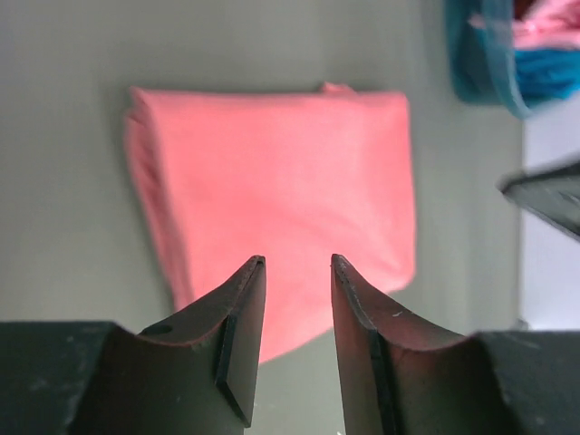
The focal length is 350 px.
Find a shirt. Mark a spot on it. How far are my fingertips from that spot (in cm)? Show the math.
Where the fingertips would meet: pixel (295, 262), depth ≈ 14.9 cm
Shirt: pixel (282, 173), depth ≈ 27.9 cm
Forward = object depth - fingertip depth = 27.9 - 14.9 = 13.0 cm
Right of the fingertips ≈ -1.0 cm
Down from the fingertips ≈ -5.3 cm
Total distance = √(forward² + right² + down²) = √(13.0² + (-1.0)² + (-5.3)²) = 14.1 cm
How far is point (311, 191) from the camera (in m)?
0.301
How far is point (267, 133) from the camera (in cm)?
26.8
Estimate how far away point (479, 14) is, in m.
0.442
